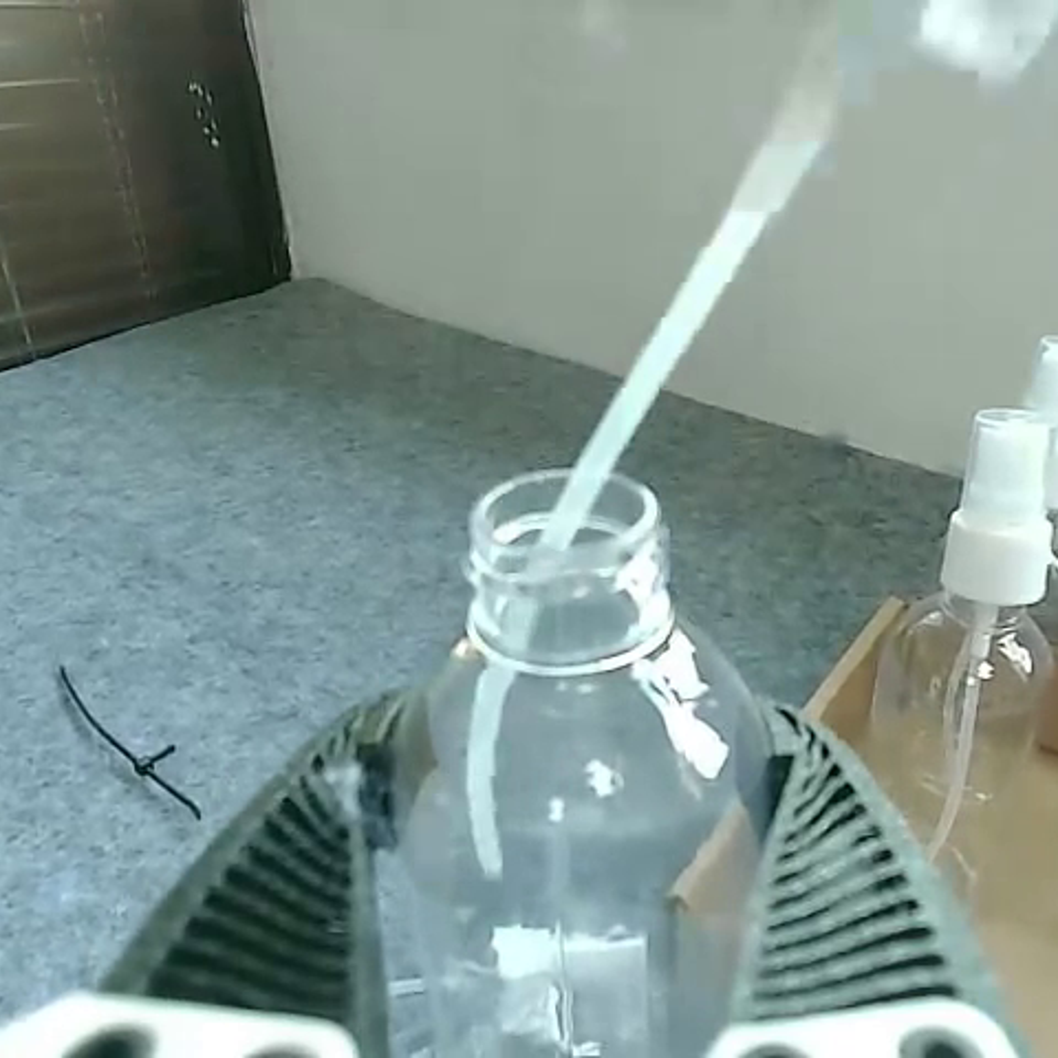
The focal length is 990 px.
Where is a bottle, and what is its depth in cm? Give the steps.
Pixel: (558, 805)
Endpoints: (393, 764), (765, 764)
Span in pixels = 765 - 393 = 372 px
Actual span ≈ 4.2 cm
Depth = focal length * actual span / span in pixels = 990 * 4.2 / 372 = 11.2 cm
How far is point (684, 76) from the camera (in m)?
0.495
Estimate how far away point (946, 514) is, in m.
0.465
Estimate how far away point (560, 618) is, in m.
0.103
